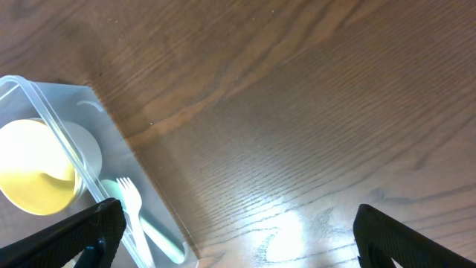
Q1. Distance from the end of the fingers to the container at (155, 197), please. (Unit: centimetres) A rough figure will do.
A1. approx. 27 cm

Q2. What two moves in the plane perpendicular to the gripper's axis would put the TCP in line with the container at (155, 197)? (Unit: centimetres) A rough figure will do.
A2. 11 cm left, then 15 cm down

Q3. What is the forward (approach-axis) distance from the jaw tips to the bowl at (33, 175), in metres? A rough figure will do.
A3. approx. 0.19 m

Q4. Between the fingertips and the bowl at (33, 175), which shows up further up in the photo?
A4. the bowl at (33, 175)

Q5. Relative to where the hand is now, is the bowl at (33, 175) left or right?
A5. left

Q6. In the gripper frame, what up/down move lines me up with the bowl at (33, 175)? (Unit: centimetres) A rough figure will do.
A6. 11 cm down

